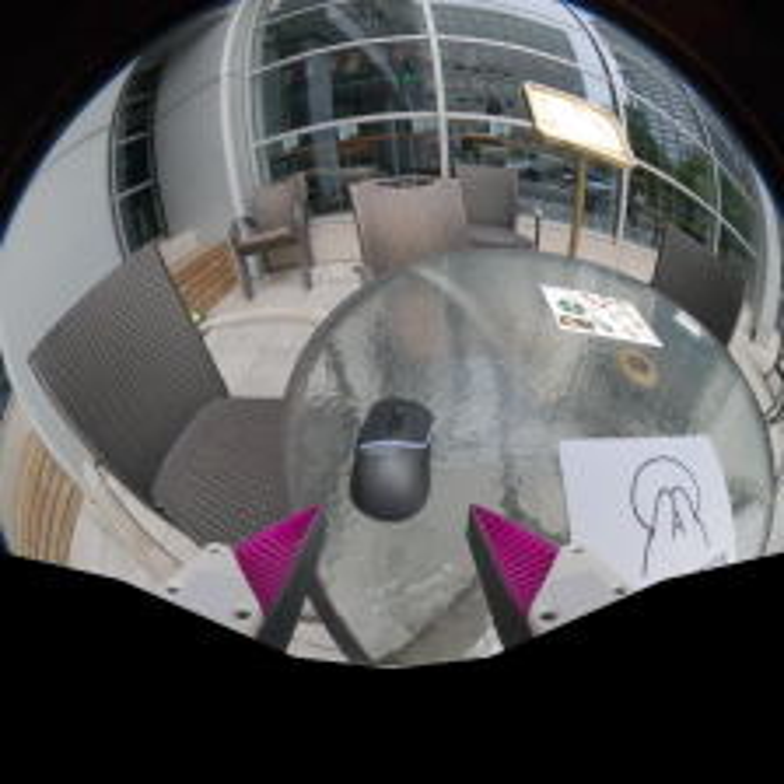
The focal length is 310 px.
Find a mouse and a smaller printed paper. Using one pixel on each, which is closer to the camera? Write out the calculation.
Mouse: at (393, 460), depth ≈ 22.6 cm
Smaller printed paper: at (603, 316), depth ≈ 42.0 cm
Compare the depths: 22.6 < 42.0
Closer to the camera: mouse
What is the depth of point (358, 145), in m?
2.123
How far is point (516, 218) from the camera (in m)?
2.014
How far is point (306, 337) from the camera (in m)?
1.806
